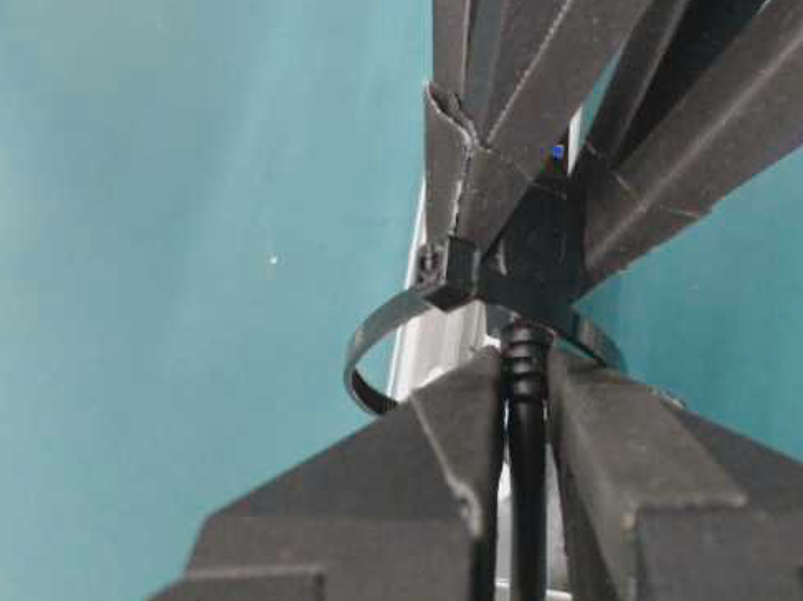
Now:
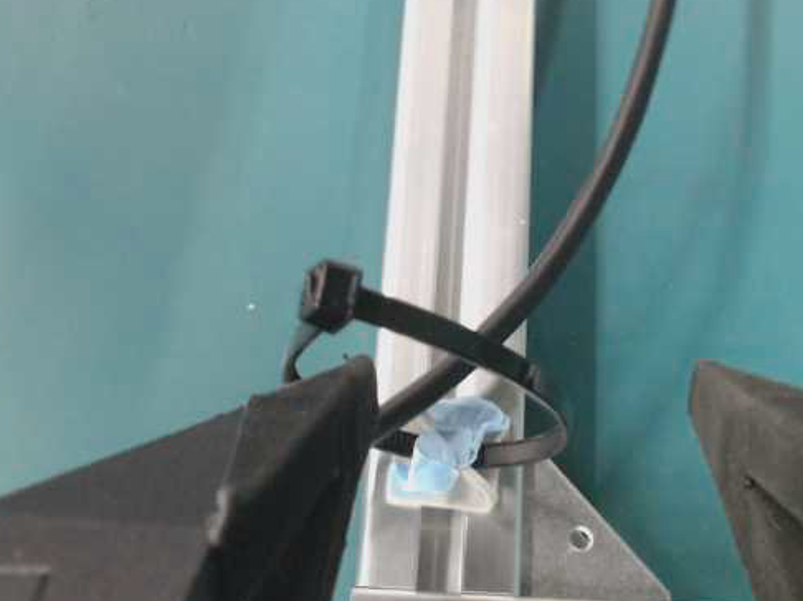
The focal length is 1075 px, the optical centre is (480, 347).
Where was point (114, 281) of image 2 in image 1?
[145, 219]
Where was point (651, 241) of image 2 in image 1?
[691, 239]
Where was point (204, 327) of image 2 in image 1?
[233, 277]
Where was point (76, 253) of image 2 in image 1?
[108, 185]
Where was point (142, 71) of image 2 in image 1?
[191, 4]
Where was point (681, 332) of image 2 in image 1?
[712, 334]
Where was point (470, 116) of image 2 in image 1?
hidden
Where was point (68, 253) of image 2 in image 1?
[99, 184]
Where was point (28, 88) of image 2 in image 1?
[71, 7]
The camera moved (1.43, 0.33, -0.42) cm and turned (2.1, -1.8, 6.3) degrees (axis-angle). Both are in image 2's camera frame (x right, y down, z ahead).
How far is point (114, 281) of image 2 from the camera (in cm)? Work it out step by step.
Match in image 1: (145, 219)
Lens distortion: small
Corrected for the turn = (145, 219) rotated by (-2.1, 1.8, -6.3) degrees = (173, 295)
Shift in x = 173 - 114 = 59 px
Pixels from centre = 173 - 480 = -307 px
Depth = (focal length * move right - pixels from centre * move ahead) / shift = (1075 * 1.43 - (-307) * (-0.42)) / 59 = (1537.25 - 128.94) / 59 = 1408.31 / 59 = 23.9 cm
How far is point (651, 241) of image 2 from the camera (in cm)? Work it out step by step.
Match in image 1: (691, 239)
Lens distortion: small
Corrected for the turn = (691, 239) rotated by (-2.1, 1.8, -6.3) degrees = (714, 254)
Shift in x = 714 - 651 = 63 px
Pixels from centre = 714 - 480 = 234 px
Depth = (focal length * move right - pixels from centre * move ahead) / shift = (1075 * 1.43 - 234 * (-0.42)) / 63 = (1537.25 - (-98.28)) / 63 = 1635.53 / 63 = 26.0 cm
